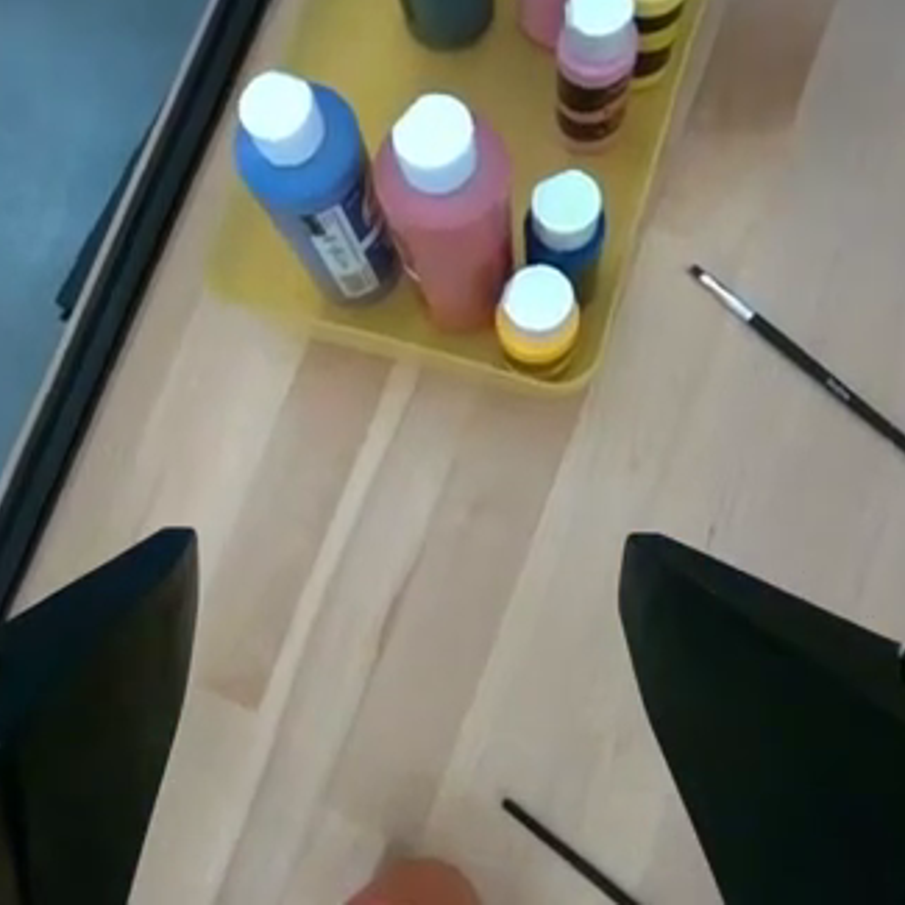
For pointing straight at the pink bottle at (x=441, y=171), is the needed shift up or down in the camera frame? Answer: up
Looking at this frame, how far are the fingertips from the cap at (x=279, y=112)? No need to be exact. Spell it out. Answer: twenty-four centimetres
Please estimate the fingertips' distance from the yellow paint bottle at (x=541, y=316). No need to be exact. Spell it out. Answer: twenty-six centimetres
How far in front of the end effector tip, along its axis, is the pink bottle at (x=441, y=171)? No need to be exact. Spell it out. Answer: twenty-two centimetres
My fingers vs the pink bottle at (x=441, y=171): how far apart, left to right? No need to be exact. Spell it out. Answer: three centimetres right
